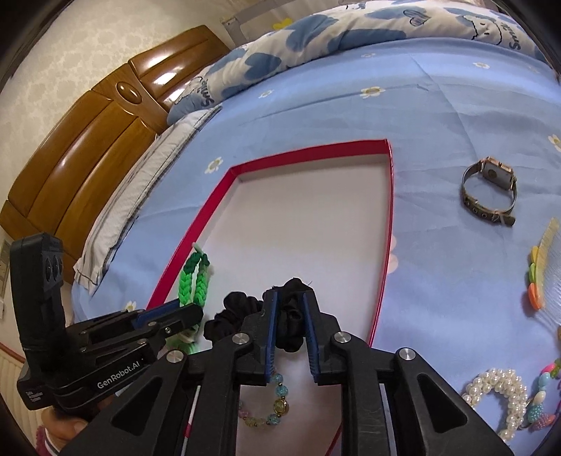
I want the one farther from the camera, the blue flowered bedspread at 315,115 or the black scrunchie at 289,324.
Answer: blue flowered bedspread
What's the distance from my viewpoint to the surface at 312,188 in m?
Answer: 0.217
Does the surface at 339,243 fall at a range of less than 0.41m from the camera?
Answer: yes
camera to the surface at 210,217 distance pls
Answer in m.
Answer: 0.261
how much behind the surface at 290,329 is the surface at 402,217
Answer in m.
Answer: 0.041
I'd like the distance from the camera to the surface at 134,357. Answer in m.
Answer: 0.087
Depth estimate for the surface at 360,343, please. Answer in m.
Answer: 0.074
